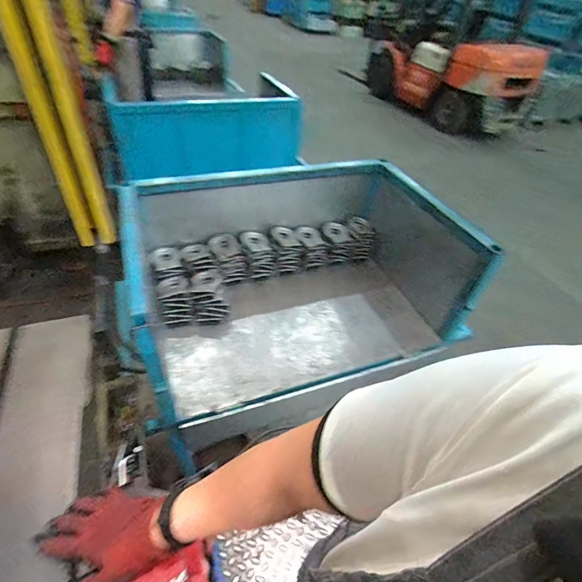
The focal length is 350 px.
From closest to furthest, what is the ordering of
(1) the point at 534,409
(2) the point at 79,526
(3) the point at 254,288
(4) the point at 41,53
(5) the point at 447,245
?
1. (1) the point at 534,409
2. (2) the point at 79,526
3. (4) the point at 41,53
4. (5) the point at 447,245
5. (3) the point at 254,288

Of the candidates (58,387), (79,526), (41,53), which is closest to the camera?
(79,526)

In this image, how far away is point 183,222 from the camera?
1356 millimetres

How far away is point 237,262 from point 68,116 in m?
0.804

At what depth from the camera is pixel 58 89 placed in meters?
0.561

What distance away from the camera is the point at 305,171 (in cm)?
141.6

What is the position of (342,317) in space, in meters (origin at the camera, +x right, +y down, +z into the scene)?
(0.193, 0.100, 1.333)

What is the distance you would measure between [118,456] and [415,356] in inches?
36.44

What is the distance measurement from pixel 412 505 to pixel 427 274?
134.2 cm

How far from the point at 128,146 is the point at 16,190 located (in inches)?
33.05

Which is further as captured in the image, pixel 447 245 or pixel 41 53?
pixel 447 245

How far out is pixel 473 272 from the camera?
119.2cm

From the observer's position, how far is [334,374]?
45.85 inches

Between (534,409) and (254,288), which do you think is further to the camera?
(254,288)

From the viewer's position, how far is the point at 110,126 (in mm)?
1987

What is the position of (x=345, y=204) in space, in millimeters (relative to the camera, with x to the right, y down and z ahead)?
(234, -370, 1504)

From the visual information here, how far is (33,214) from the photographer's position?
2.328 metres

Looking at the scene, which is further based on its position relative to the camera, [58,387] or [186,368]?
[186,368]

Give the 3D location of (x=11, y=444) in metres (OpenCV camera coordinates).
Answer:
(-0.430, 0.236, 0.542)

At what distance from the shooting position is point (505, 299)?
1262 mm

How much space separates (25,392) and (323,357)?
0.832 meters

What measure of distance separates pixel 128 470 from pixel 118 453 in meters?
0.047

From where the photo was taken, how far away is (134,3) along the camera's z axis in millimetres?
2140
